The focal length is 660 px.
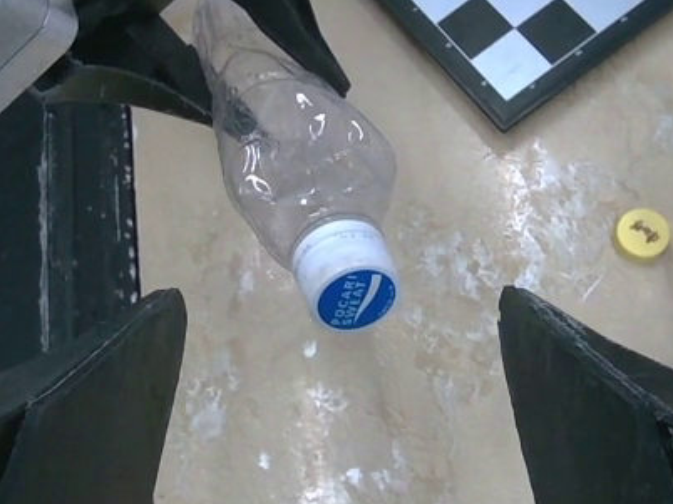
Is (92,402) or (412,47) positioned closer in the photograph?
(92,402)

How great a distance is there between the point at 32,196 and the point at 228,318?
17.1cm

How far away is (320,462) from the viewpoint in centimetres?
38.6

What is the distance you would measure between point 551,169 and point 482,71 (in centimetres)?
7.4

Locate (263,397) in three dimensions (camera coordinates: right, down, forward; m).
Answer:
(-0.044, 0.088, 0.402)

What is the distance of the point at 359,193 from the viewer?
0.720 ft

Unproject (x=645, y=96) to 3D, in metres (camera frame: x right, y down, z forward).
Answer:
(0.192, -0.097, 0.400)

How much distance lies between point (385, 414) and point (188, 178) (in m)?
0.204

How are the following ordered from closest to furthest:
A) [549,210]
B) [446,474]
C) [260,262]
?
[446,474] < [549,210] < [260,262]

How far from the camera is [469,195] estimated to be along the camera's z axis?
0.407 metres

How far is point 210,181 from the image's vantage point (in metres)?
0.445

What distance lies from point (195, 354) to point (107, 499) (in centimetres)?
31.8

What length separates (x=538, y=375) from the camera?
12.0 cm

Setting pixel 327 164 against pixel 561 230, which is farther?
pixel 561 230

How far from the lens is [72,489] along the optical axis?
0.092m

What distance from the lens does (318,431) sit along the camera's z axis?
0.391 metres

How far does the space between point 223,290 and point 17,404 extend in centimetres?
34.2

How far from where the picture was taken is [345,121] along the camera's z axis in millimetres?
237

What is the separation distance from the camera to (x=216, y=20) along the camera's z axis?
281mm

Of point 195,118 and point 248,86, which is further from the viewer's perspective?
point 195,118

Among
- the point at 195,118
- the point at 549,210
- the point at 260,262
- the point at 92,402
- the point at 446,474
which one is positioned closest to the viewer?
the point at 92,402

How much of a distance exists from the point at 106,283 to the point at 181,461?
125 mm

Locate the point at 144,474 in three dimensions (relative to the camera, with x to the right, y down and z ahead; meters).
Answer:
(-0.035, 0.041, 0.123)
